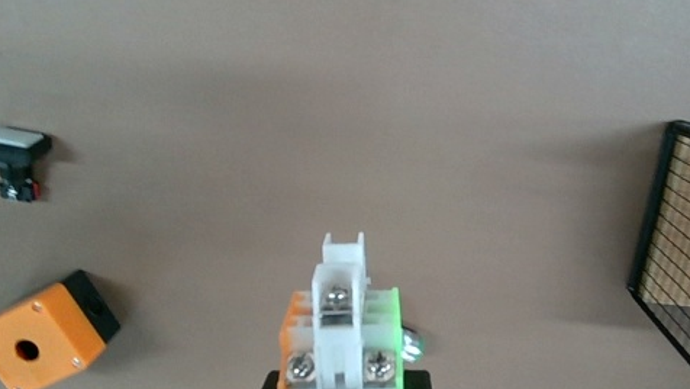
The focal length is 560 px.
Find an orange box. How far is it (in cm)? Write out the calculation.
Location: (45, 334)
Edges: (26, 299), (69, 377)
Span in pixels = √((69 − 26)² + (377 − 299)²) = 89 px
Actual span ≈ 7.5 cm
Distance = focal length × actual span ÷ span in pixels = 560 × 7.5 ÷ 89 = 47.2 cm
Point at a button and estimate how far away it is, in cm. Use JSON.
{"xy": [342, 343], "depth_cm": 13.1}
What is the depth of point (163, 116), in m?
0.472
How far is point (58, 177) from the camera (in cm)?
49.1
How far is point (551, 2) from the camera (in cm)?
43.6
